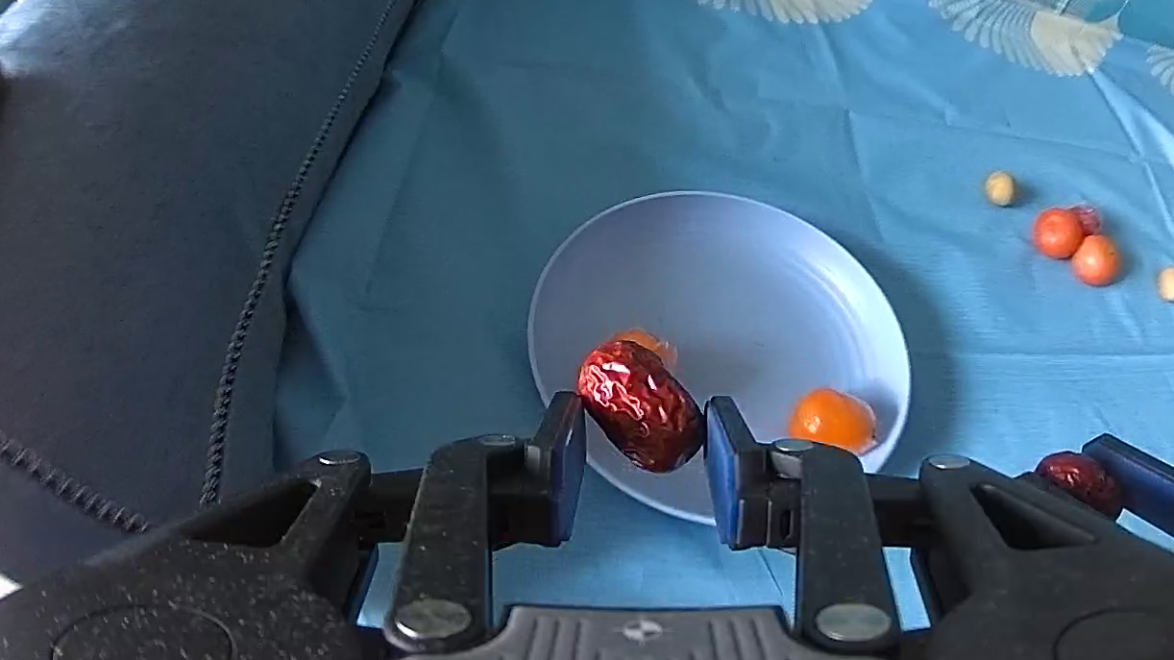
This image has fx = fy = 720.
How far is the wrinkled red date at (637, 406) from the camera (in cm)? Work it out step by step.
Real size ≈ 1.8 cm
Edge pixels: (605, 433), (673, 379)
Apparent size = √((673 − 605)² + (433 − 379)²) = 87 px
Depth = focal length × real size ÷ apparent size = 720 × 1.8 ÷ 87 = 14.9 cm
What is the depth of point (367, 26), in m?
0.446
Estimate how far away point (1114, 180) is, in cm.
53.0
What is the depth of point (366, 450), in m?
0.294
